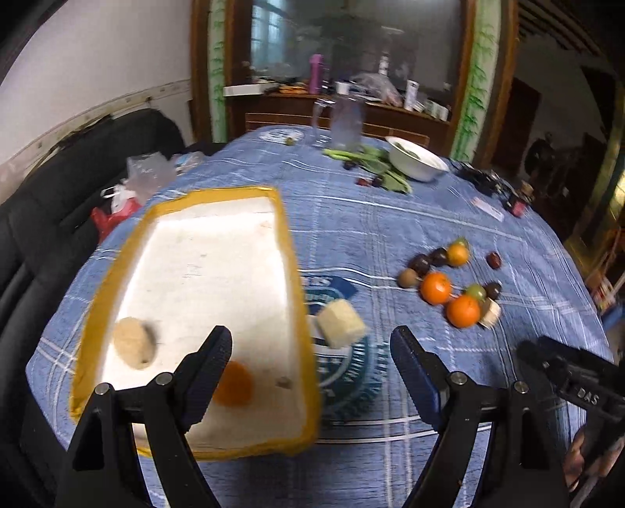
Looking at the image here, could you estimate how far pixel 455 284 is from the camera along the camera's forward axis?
259mm

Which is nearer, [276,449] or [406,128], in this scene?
[276,449]

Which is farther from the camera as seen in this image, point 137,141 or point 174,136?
point 174,136

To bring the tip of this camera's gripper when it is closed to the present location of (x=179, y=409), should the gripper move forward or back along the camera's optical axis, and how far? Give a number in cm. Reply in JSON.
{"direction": "back", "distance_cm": 7.2}

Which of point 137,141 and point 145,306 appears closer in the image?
point 145,306

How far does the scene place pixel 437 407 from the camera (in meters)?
0.061

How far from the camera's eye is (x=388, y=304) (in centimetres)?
23.3

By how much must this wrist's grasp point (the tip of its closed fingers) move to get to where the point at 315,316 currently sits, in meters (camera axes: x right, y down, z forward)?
(0.004, 0.014, 0.084)

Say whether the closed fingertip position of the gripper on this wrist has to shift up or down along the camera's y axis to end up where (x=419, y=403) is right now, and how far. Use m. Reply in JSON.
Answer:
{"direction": "down", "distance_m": 0.018}

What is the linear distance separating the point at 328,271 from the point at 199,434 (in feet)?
0.659

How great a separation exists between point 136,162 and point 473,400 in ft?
2.784

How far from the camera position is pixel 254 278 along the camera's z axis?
0.809 feet

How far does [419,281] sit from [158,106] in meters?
1.656

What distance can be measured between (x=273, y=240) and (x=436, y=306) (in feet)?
0.669

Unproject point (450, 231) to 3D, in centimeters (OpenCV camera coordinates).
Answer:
(22.1, -5.0, 33.4)

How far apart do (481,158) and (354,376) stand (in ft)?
4.724

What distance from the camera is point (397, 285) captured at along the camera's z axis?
25.2cm

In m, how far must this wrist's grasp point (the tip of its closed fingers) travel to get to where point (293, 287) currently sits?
0.061

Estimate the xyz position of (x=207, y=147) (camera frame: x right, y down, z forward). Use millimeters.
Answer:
(-578, -644, 1139)

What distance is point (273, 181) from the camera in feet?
1.273

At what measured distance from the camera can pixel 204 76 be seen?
1043mm

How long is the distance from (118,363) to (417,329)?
0.923ft

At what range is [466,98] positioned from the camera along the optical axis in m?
0.815

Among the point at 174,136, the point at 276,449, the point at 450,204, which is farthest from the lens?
the point at 174,136

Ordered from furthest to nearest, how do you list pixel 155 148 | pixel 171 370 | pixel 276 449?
pixel 155 148
pixel 171 370
pixel 276 449

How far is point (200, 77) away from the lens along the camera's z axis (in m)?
1.021

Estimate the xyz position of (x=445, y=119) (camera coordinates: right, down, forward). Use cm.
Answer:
(66.6, -71.2, 89.9)
